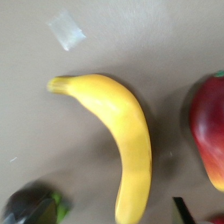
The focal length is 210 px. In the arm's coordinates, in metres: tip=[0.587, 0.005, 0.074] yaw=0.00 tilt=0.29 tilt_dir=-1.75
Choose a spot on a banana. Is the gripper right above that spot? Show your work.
Banana: at (126, 138)
Going straight down, the gripper lands at: (120, 167)
Gap right in the image: about 0.007 m
Gap up in the image: about 0.034 m
Image right, in the arm's axes = (cos(yaw), sin(yaw)) = (cos(0.00), sin(0.00)) = (1.000, 0.000)
Image up, in the arm's axes = (-sin(yaw), cos(yaw)) = (0.000, 1.000)
Move = gap right * image right + gap up * image up = 0.007 * (1.000, 0.000) + 0.034 * (0.000, 1.000) = (0.007, 0.034) m
Target = tip + move = (0.587, 0.005) + (0.007, 0.034) = (0.594, 0.039) m
Distance to move = sqrt(0.007^2 + 0.034^2) = 0.035 m
Lined up (within 0.02 m)? 0.035 >= 0.02, so no
